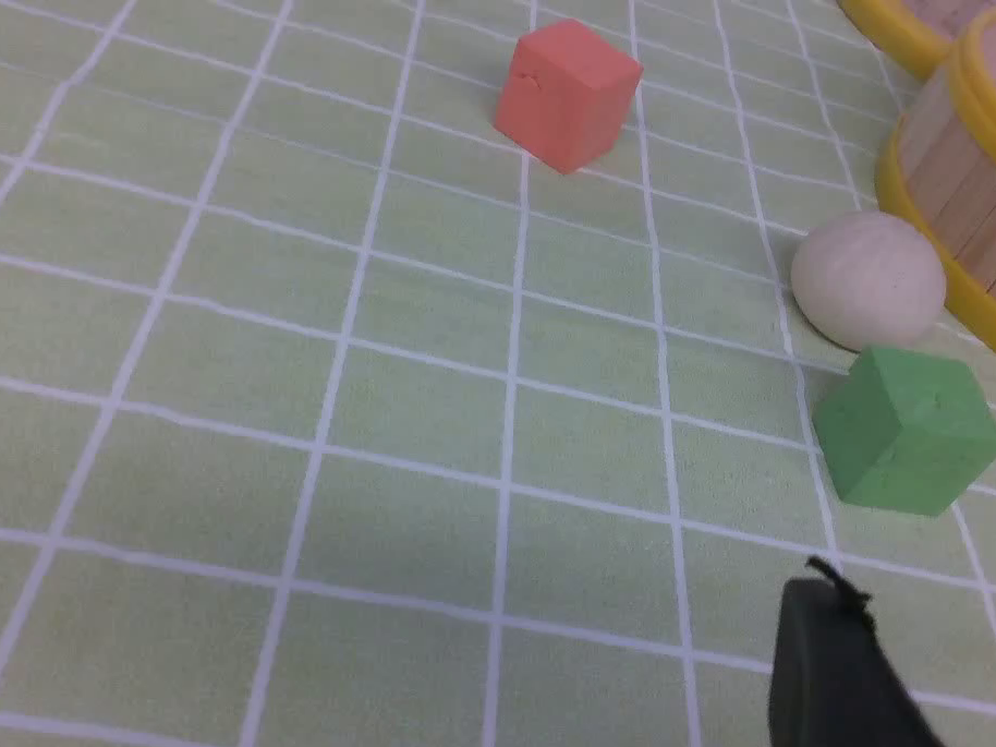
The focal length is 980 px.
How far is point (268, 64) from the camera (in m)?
0.340
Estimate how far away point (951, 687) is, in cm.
26.5
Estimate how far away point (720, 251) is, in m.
0.360
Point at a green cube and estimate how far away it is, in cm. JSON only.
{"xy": [907, 431], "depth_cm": 27.4}
